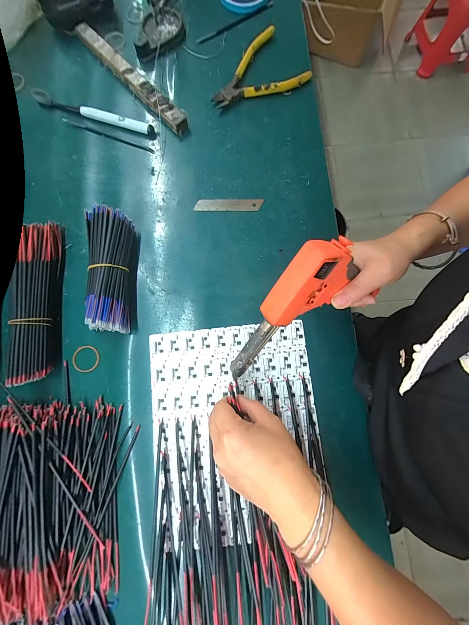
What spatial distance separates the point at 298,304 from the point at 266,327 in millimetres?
41

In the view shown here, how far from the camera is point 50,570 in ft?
0.840

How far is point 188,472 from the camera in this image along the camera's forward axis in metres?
0.291

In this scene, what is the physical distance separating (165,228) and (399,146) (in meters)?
1.423

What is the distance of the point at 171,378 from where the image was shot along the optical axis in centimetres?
30.9

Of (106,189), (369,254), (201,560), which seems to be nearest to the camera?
(369,254)

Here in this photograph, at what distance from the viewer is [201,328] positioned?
32.0 cm

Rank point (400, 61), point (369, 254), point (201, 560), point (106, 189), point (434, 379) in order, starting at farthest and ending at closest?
point (400, 61)
point (106, 189)
point (201, 560)
point (369, 254)
point (434, 379)

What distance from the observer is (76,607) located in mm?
265

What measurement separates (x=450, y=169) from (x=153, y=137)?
151.1 cm

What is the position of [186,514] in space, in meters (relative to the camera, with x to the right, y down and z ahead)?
(-0.054, 0.231, 0.283)

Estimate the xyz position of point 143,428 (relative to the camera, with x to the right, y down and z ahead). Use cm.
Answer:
(-11.1, 14.2, 30.1)

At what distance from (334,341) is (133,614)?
378 mm

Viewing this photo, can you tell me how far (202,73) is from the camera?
1.221 ft

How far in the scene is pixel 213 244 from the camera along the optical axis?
34.0cm

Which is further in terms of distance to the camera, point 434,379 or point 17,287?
point 17,287

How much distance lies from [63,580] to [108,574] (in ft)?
0.146

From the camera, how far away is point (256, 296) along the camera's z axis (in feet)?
1.070

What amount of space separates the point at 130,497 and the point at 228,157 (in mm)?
458

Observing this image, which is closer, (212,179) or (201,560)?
(201,560)

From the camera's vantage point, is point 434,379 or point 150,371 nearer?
point 434,379

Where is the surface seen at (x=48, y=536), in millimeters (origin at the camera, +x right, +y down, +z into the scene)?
(-198, 238, 263)

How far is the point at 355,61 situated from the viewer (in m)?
1.385
